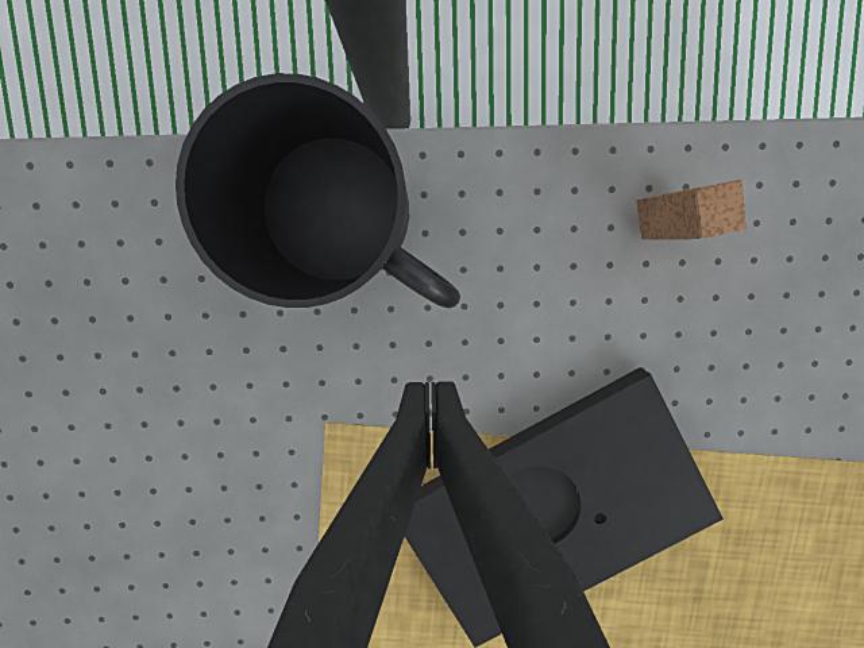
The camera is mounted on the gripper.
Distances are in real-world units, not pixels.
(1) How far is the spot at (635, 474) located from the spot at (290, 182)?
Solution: 0.254 meters
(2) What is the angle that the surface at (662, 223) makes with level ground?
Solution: 90 deg
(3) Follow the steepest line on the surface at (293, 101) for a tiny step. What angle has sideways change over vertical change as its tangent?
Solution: 0 deg
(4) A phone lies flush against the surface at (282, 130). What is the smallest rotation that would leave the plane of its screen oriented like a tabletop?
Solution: 90 deg
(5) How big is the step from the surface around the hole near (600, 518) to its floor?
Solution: 0.004 meters
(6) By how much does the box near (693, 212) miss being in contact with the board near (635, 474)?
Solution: 0.074 meters
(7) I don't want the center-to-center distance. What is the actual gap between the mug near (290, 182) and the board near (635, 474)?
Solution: 0.099 meters
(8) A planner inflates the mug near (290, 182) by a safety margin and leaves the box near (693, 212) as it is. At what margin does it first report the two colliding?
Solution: 0.110 meters
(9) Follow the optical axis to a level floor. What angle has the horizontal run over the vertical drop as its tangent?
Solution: 10 deg
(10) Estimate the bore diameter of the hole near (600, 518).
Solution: 0.007 meters
